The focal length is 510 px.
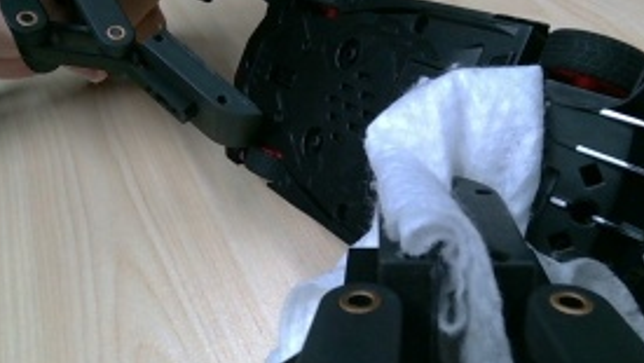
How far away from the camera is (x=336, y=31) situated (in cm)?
15.6

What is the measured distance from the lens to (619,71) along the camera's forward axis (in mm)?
87

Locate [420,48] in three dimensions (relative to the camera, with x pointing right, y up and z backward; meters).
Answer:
(0.027, 0.036, -0.136)

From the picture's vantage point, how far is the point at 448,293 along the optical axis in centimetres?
7.5

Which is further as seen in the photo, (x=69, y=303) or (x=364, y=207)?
(x=69, y=303)

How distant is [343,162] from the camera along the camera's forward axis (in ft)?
0.48

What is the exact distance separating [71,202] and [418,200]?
19.3 centimetres

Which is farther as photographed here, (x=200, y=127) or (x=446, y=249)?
(x=200, y=127)

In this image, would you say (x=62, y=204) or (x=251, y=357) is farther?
(x=62, y=204)

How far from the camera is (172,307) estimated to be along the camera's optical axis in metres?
0.17

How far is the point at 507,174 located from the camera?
93 mm

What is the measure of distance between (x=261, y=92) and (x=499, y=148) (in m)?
0.10

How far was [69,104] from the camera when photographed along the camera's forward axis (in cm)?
29.0

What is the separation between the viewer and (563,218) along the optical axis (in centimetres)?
9.0

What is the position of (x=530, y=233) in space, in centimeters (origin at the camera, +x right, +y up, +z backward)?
(4.0, -1.0, -9.3)

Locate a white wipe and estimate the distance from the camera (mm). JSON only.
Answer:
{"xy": [462, 155], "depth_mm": 94}

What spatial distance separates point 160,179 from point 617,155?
178 millimetres

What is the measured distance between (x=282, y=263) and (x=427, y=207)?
96 mm
